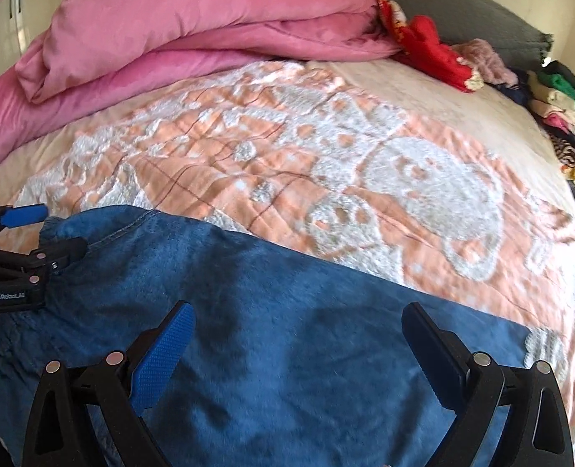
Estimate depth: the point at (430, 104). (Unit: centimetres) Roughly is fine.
around 44 centimetres
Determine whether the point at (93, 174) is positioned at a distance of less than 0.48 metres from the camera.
yes
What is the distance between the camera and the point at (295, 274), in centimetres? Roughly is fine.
around 16 centimetres
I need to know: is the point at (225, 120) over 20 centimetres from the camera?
yes
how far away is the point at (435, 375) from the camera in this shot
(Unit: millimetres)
around 68 millimetres
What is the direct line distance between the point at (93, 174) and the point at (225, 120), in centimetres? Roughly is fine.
around 16 centimetres
